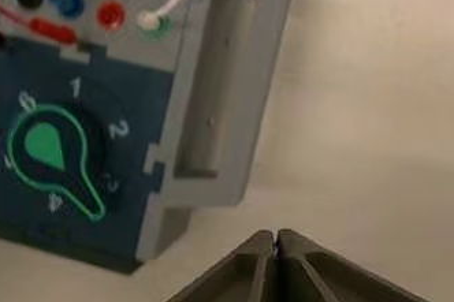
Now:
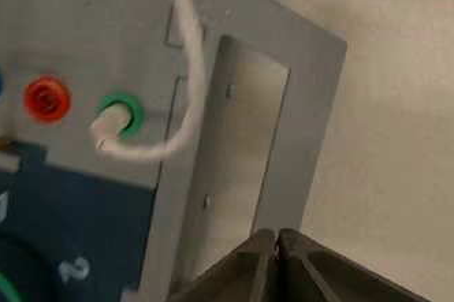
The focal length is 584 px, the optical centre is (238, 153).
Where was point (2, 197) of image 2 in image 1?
[76, 80]
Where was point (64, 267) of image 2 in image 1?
[112, 127]
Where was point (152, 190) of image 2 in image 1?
[171, 73]
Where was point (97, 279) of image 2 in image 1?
[133, 136]
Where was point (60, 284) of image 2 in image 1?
[109, 139]
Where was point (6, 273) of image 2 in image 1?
[77, 117]
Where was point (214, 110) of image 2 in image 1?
[212, 26]
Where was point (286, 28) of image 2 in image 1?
out of view
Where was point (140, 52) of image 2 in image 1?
out of view
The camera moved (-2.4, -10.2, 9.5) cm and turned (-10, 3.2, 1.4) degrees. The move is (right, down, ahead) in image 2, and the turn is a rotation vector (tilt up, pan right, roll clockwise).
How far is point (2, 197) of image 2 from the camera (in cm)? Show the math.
Same point in image 1: (76, 80)
Lens distortion: small
Corrected for the turn = (76, 80) rotated by (10, -3.2, -1.4) degrees = (30, -25)
Shift in y = -25 − 197 = -222 px
Pixels from centre = -25 − 153 = -178 px
Depth = (focal length × move down − pixels from centre × move ahead) ÷ shift = (584 × (-10.2) − (-178) × 9.5) ÷ (-222) = (-5956.8 − (-1691)) ÷ (-222) = -4265.8 ÷ (-222) = 19.2 cm
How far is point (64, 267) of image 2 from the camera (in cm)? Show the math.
Same point in image 1: (112, 127)
Lens distortion: small
Corrected for the turn = (112, 127) rotated by (10, -3.2, -1.4) degrees = (72, 26)
Shift in y = 26 − 267 = -241 px
Pixels from centre = 26 − 153 = -127 px
Depth = (focal length × move down − pixels from centre × move ahead) ÷ shift = (584 × (-10.2) − (-127) × 9.5) ÷ (-241) = (-5956.8 − (-1206.5)) ÷ (-241) = -4750.3 ÷ (-241) = 19.7 cm
